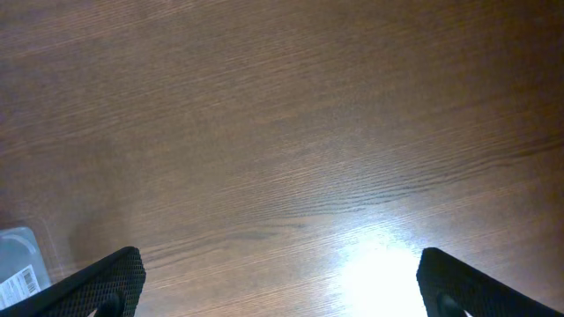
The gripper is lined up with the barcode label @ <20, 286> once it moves 27 centimeters to the left and 18 centimeters down.
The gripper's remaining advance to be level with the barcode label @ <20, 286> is 14 centimeters.
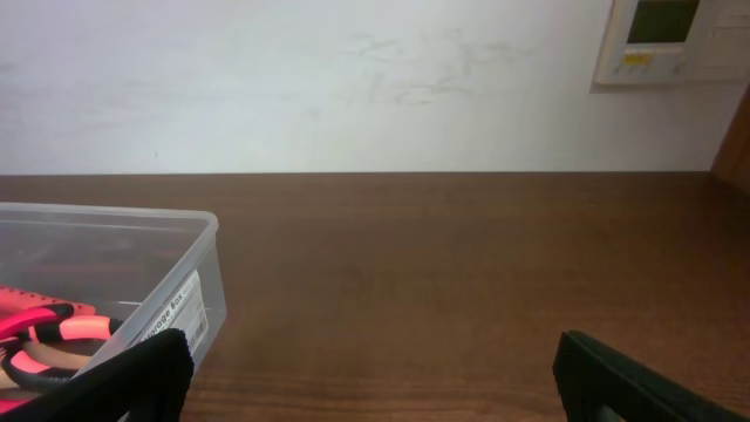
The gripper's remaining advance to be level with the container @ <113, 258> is 21 centimeters.
